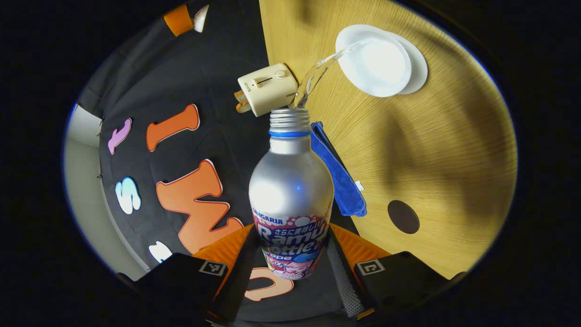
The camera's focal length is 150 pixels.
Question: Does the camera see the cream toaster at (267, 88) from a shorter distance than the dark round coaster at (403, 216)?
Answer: No

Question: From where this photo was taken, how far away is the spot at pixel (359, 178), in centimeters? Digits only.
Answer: 28.8

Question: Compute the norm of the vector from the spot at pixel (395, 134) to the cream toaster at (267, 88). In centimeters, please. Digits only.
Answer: 30.0

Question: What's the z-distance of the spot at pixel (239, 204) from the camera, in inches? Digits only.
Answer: 18.5

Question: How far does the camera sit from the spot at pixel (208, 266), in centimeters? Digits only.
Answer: 5.9

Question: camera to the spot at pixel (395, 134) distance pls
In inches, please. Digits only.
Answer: 6.0

